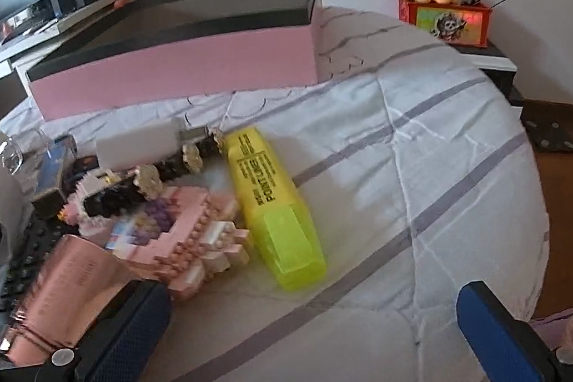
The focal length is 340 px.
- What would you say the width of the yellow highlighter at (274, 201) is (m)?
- 0.025 meters
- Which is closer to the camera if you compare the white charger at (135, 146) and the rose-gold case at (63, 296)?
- the rose-gold case
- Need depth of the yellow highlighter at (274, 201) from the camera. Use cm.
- 13.7 centimeters
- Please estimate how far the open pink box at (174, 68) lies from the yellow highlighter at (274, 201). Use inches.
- 6.5 inches
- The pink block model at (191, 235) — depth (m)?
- 0.120 meters
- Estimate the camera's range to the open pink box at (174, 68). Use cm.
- 23.5 centimeters
